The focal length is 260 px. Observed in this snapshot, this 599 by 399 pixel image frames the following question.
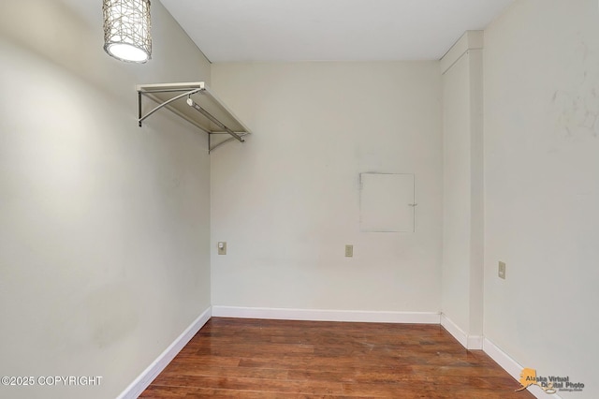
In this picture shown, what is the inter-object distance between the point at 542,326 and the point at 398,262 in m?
1.08

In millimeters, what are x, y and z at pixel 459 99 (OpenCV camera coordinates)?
(1338, -836, 2164)

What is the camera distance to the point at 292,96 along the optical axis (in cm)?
249

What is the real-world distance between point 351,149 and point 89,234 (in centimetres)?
205

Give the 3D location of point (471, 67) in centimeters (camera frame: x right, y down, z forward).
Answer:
(134, -103, 202)

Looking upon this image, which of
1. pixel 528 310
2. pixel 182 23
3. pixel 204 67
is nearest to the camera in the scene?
pixel 528 310

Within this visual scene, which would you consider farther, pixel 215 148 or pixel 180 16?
pixel 215 148

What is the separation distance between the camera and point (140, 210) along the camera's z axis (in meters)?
1.54

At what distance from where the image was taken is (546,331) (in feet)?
4.81

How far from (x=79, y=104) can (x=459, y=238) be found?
263 cm

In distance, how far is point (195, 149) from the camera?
222 centimetres

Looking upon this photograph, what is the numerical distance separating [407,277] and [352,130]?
4.91 feet

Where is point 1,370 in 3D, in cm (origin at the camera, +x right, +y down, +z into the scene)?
(-99, 57, 86)

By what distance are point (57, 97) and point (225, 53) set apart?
5.43 feet

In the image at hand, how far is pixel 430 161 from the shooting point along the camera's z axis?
8.00 feet

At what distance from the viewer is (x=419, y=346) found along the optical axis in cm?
208

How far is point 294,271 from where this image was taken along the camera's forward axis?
2514mm

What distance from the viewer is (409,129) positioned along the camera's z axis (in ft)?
8.04

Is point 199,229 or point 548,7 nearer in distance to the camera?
point 548,7

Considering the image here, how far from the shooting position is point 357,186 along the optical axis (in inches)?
97.3

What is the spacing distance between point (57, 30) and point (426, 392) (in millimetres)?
2618

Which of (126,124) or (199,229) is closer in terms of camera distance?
(126,124)

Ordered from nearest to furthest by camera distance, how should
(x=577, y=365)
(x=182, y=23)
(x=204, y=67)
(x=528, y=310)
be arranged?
(x=577, y=365) → (x=528, y=310) → (x=182, y=23) → (x=204, y=67)
